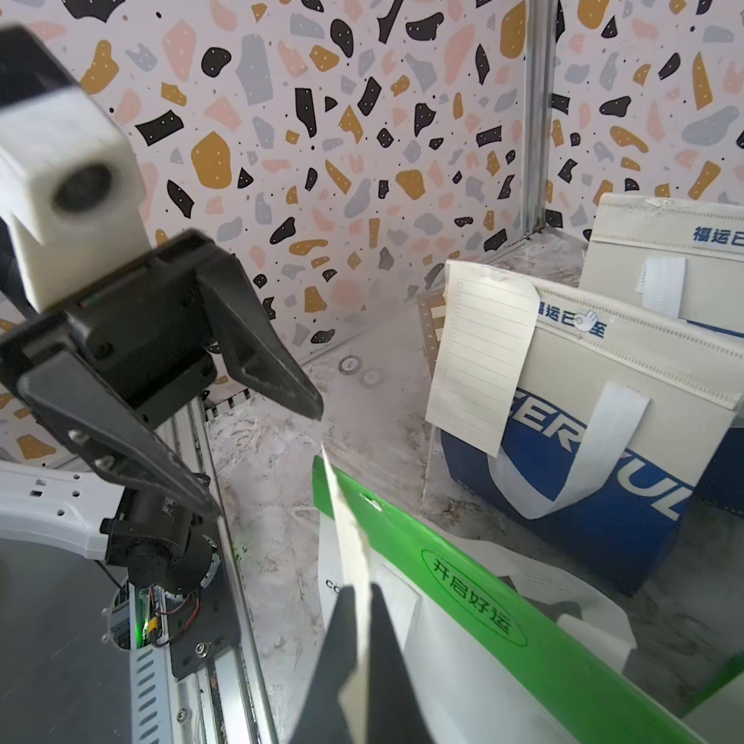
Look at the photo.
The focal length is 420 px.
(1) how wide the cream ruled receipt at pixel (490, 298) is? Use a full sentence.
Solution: The cream ruled receipt at pixel (490, 298) measures 68 millimetres across.
